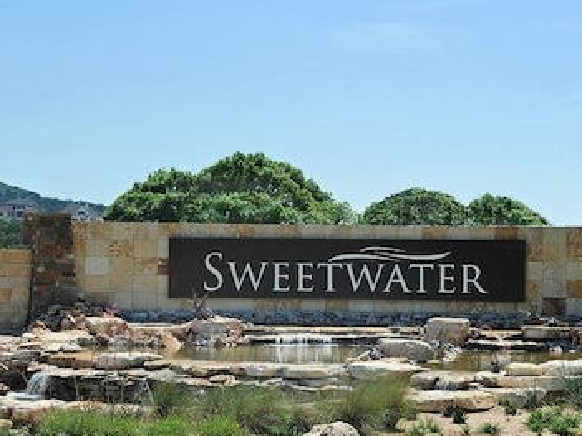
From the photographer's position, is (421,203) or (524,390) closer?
(524,390)

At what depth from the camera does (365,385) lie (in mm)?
11205

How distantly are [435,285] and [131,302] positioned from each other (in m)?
5.78

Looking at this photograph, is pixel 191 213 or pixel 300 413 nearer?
pixel 300 413

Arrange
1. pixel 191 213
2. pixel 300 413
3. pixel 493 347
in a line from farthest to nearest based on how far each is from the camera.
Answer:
1. pixel 191 213
2. pixel 493 347
3. pixel 300 413

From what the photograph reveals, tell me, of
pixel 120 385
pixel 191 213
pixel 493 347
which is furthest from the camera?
pixel 191 213

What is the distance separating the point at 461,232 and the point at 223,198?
72.6ft

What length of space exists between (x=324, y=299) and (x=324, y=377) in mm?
7372

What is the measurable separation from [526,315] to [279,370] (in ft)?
26.4

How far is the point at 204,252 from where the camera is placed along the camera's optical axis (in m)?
20.8

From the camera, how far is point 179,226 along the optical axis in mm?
20896

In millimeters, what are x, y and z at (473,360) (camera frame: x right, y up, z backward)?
(2703, -2113, -16079)

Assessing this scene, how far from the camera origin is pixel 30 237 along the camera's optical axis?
21.0 meters

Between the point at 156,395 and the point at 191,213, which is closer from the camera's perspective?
the point at 156,395

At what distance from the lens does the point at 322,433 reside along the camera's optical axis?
9.48m

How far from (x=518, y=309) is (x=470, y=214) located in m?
28.6

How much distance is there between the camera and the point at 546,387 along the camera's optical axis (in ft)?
41.7

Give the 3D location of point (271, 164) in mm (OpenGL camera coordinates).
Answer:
(-876, 2344, -48366)

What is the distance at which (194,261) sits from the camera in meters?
20.8

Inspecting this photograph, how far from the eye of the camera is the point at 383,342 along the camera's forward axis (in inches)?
646

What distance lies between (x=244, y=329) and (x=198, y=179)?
1202 inches

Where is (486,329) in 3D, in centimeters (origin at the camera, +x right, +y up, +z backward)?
(351, -199, -1946)

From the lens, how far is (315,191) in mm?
49519
